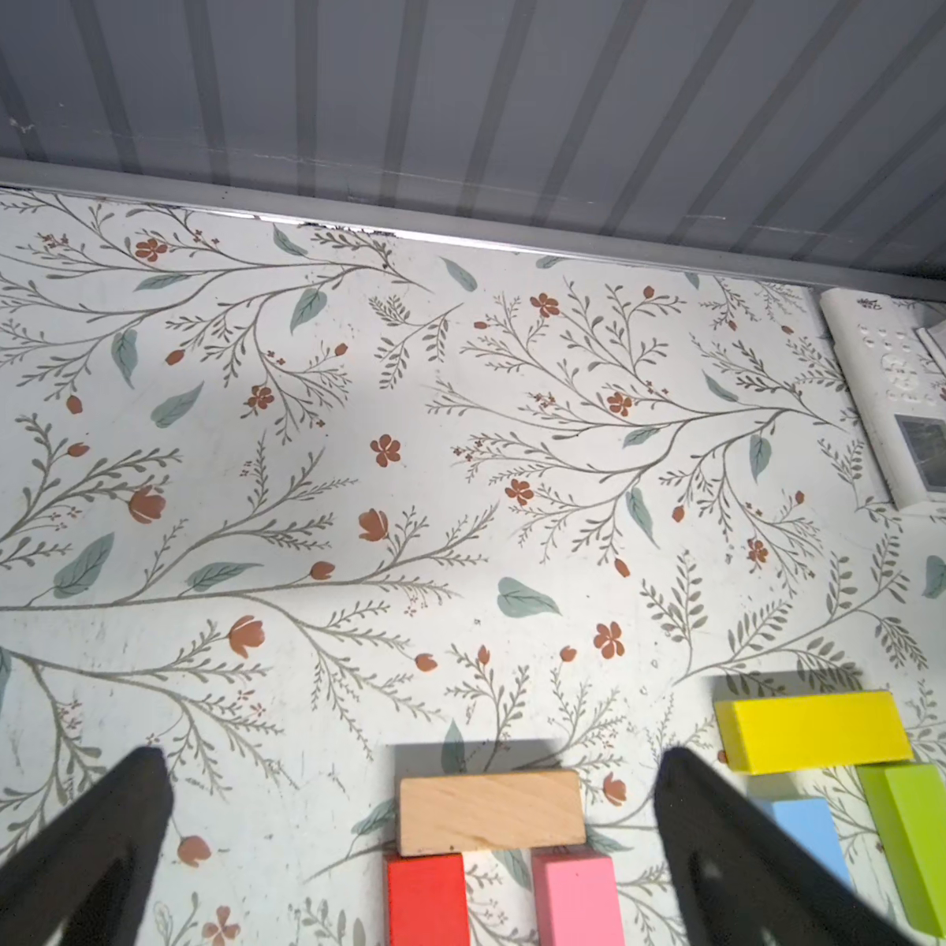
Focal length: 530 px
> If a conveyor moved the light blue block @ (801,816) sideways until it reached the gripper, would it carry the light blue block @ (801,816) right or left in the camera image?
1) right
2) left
2
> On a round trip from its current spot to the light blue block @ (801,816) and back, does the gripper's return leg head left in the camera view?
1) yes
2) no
1
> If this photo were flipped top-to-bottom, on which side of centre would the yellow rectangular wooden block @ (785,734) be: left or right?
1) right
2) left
1
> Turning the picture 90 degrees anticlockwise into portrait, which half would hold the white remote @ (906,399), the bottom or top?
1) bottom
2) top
2
